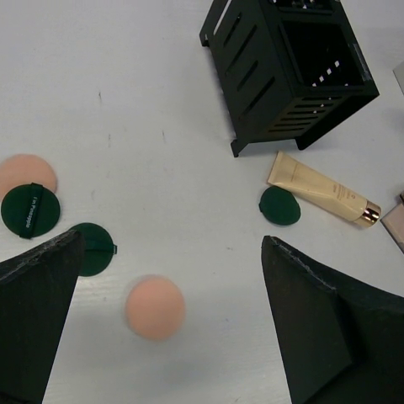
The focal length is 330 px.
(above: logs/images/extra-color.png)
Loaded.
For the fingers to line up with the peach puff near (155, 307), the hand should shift 1 inch left.
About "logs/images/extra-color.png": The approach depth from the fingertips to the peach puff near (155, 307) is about 2 inches.
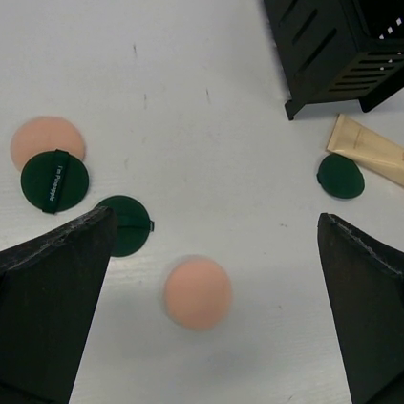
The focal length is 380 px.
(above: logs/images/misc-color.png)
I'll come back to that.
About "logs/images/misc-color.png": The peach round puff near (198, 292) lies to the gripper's left.
